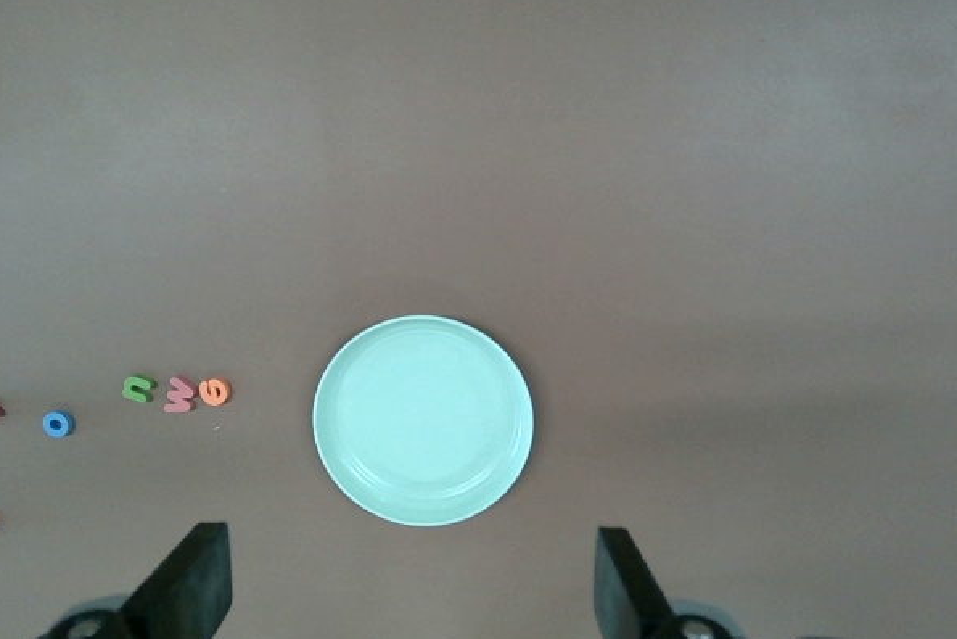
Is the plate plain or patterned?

The plate looks plain, with a smooth, glossy surface and a raised rim.

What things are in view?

There is a plate, four small colourful letter- or number-shaped pieces, a bit of something reddish at the left edge, and two dark gripper fingers.

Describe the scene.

A round, pale turquoise plate sits empty on a plain grey-brown surface. To its left are small blue, green, pink and orange pieces shaped like letters or numbers, with a bit of something reddish at the left edge. Two dark gripper fingers reach in from the bottom of the photo.

